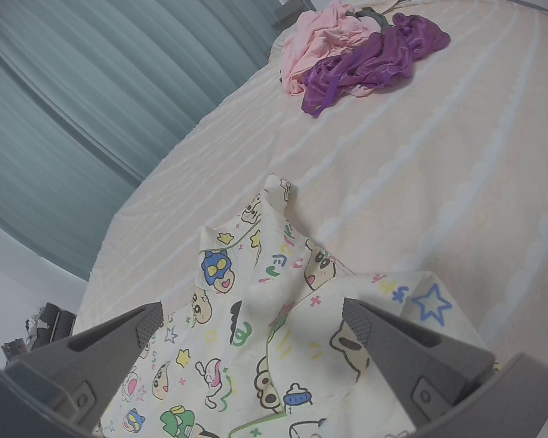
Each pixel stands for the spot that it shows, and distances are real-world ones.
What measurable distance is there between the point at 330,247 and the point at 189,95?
142.8 centimetres

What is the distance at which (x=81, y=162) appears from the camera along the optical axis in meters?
1.00

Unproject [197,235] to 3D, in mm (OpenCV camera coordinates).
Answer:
(-130, 28, 315)

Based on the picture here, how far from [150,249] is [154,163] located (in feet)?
3.84

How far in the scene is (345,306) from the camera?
10.1cm

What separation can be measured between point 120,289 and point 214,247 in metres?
0.38

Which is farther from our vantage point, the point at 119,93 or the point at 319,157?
the point at 119,93

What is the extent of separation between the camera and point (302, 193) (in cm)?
23.2

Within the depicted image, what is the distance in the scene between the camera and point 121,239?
0.63 meters

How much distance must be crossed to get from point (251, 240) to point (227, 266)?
0.04 m

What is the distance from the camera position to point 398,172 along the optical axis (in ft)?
0.57

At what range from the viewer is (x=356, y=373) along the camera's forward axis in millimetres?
97

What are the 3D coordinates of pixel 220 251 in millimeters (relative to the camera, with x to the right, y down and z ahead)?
(-64, 39, 228)

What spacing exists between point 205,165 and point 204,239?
1.045ft

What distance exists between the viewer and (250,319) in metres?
0.13

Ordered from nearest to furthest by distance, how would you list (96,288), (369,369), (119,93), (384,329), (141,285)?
(384,329)
(369,369)
(141,285)
(96,288)
(119,93)

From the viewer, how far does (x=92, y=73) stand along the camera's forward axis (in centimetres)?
71.8

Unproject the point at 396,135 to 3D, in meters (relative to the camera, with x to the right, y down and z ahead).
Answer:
(0.146, -0.094, 0.197)

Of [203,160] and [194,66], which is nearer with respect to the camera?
[203,160]

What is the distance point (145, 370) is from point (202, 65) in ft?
5.07

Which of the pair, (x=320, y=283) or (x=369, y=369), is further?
(x=320, y=283)

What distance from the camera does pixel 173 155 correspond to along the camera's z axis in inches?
34.38

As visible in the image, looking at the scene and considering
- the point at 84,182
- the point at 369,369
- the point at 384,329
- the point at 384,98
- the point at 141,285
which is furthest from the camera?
the point at 84,182
